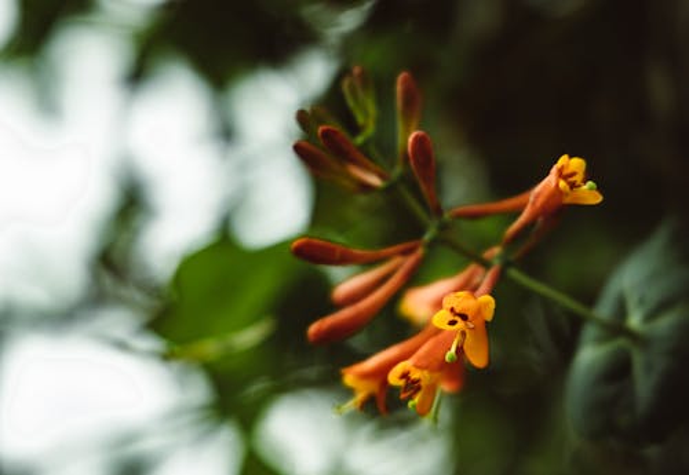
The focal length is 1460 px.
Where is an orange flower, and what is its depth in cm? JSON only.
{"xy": [363, 306], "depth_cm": 38.1}
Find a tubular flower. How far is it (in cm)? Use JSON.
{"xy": [358, 285], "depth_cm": 39.1}
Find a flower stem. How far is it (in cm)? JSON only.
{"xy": [546, 291], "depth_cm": 35.8}
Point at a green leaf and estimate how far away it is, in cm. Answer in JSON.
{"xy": [226, 293], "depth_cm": 46.8}
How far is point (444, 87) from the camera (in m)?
0.538
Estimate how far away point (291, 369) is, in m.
0.519
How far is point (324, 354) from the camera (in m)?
0.525
